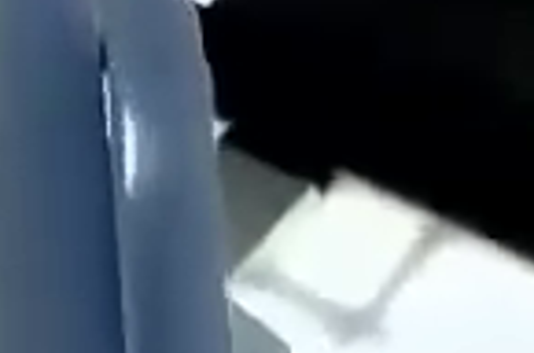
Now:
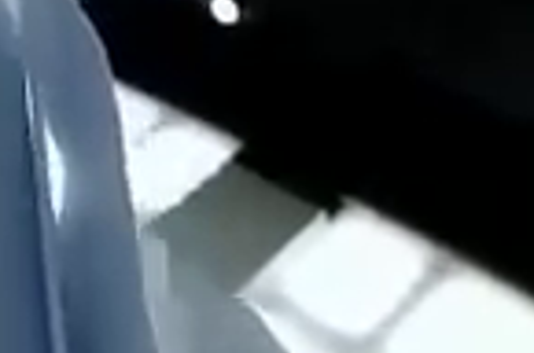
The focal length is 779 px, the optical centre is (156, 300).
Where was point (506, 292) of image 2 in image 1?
[502, 254]
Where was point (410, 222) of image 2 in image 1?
[402, 191]
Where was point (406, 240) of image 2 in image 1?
[400, 209]
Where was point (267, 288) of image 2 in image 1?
[260, 266]
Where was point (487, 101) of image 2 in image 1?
[470, 65]
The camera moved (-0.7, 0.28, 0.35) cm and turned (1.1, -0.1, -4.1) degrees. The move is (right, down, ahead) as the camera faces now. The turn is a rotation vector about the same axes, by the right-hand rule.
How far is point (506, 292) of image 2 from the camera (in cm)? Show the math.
Same point in image 1: (502, 254)
Lens distortion: too large to triangulate
Estimated depth ≈ 304.1 cm
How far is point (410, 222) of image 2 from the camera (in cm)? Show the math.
Same point in image 1: (402, 191)
Lens distortion: too large to triangulate
Estimated depth ≈ 341.5 cm
